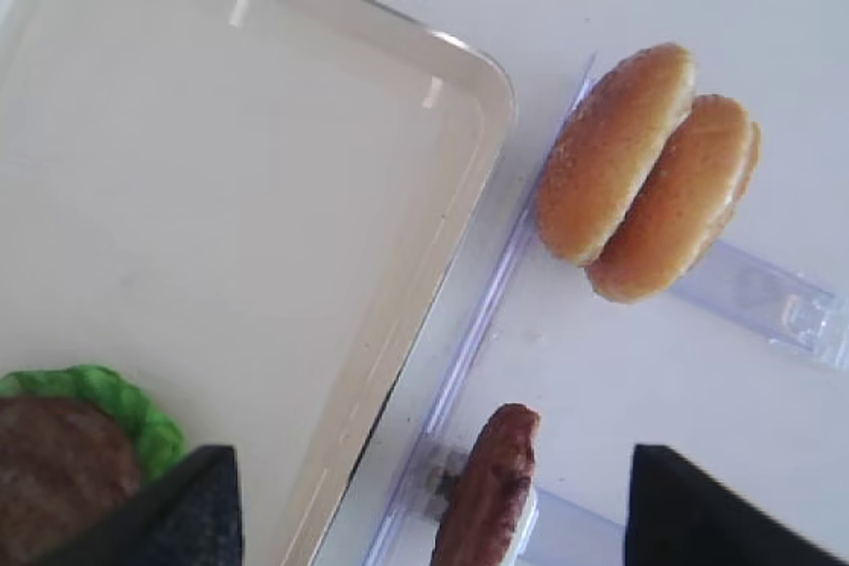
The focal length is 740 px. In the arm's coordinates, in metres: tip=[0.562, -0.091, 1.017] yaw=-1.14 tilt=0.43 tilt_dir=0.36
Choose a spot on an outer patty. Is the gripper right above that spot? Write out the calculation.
Outer patty: pixel (38, 467)
Going straight down, the gripper lands at: (414, 418)
Offset right in the picture ≈ -0.154 m
Offset up in the picture ≈ -0.018 m
Picture right, in the arm's axes = (cos(yaw), sin(yaw)) = (cos(-1.14), sin(-1.14)) = (0.418, -0.909)
Picture up, in the arm's axes = (-sin(yaw), cos(yaw)) = (0.909, 0.418)
Move = offset right × picture right + offset up × picture up = -0.154 × (0.418, -0.909) + (-0.018) × (0.909, 0.418) = (-0.081, 0.132) m
New position = tip + move = (0.562, -0.091) + (-0.081, 0.132) = (0.481, 0.041) m
Length of the move = √((-0.081)² + 0.132²) = 0.155 m
Lined up (within 0.02 m)? 0.155 ≥ 0.02, so no
